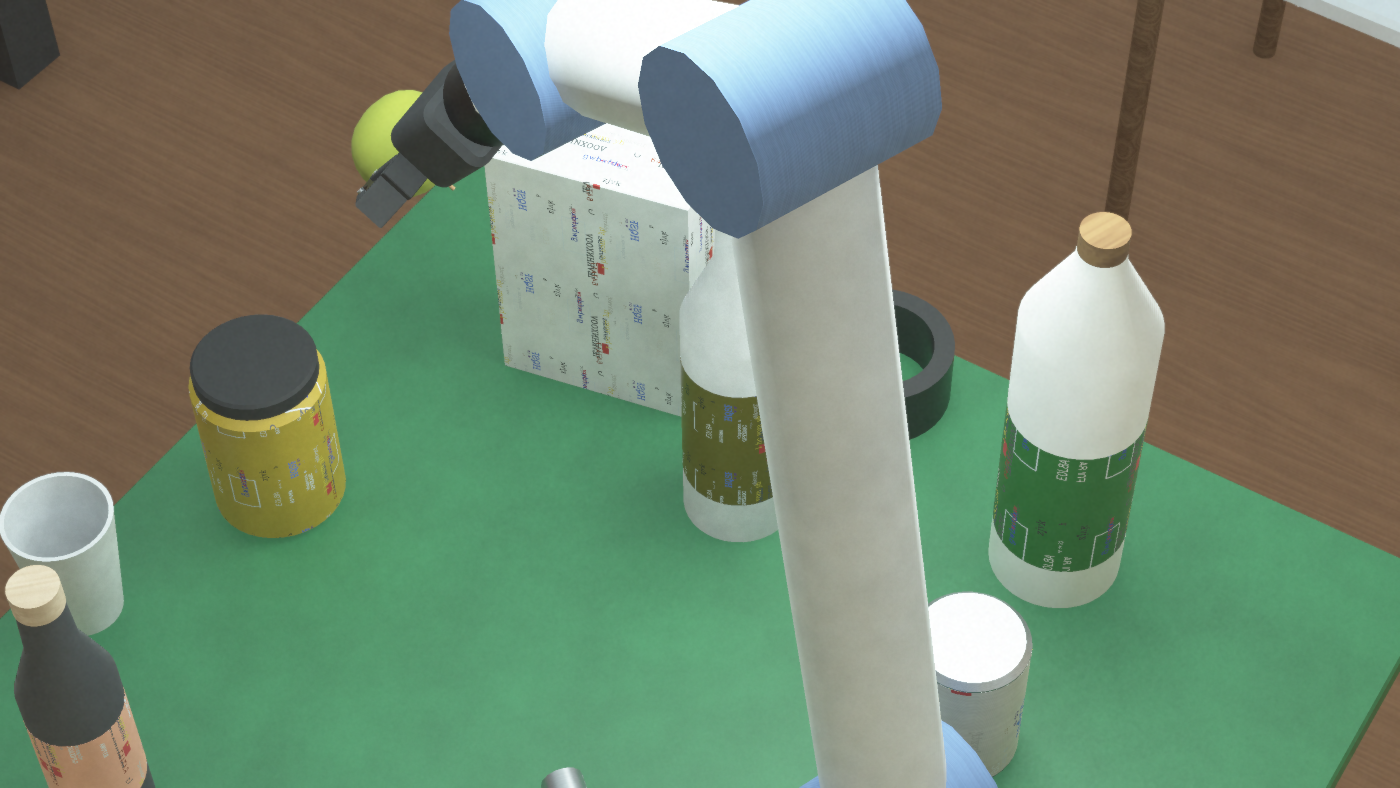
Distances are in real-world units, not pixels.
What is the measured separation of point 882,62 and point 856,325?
0.13 m

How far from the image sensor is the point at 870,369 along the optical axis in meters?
1.18

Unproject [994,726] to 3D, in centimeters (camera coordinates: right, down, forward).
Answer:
(17.9, 20.2, 154.4)

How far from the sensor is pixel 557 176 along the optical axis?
1.65 meters

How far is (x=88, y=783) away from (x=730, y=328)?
0.47 m

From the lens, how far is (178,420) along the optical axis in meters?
2.78

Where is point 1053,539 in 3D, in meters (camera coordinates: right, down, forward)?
(0.226, 0.093, 1.625)

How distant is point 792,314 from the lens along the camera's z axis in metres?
1.15

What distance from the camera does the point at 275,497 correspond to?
66.30 inches

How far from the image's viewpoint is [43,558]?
1.59 m

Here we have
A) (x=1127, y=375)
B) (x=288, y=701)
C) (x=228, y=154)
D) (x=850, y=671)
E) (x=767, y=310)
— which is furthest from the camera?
(x=228, y=154)

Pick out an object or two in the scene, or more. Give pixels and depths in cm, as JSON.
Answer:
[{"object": "bottle", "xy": [71, 693], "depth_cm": 145.5}]

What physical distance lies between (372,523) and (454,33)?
48.9 centimetres

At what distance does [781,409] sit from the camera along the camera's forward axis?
119.8cm

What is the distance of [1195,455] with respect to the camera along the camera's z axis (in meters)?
2.73

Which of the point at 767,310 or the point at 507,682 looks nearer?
the point at 767,310

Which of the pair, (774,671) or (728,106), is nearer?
(728,106)

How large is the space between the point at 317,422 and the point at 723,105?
665 millimetres
